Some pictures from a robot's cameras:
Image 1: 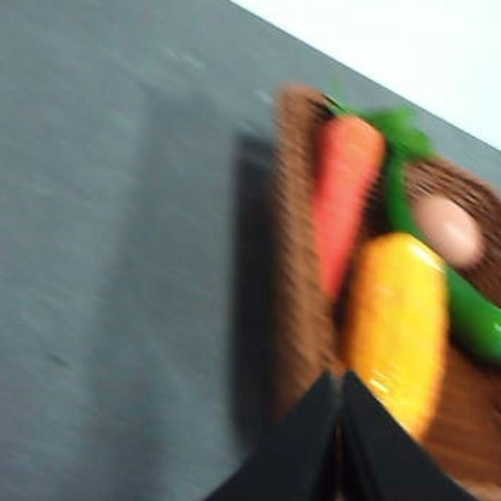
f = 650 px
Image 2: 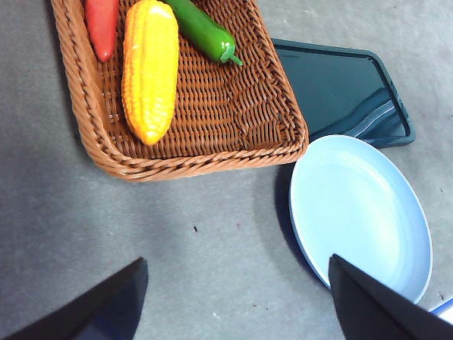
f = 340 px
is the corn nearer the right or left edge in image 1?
Right

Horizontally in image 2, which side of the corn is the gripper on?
Right

